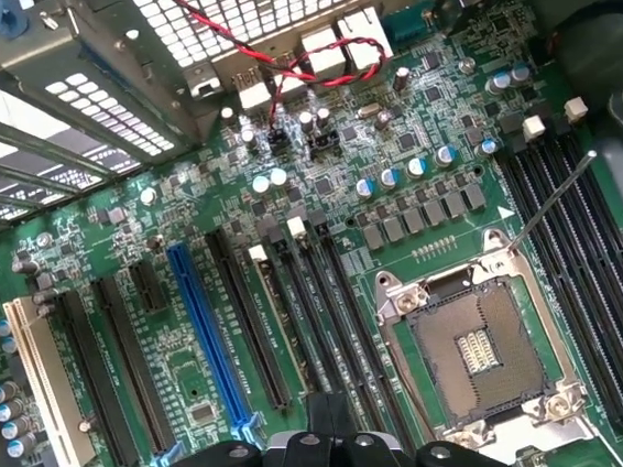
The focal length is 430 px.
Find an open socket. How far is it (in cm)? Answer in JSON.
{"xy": [478, 354], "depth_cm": 20.6}
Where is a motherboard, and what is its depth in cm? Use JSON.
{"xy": [406, 194], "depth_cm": 21.1}
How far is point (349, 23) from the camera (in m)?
0.185
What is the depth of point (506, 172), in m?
0.204
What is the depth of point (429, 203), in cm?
20.4
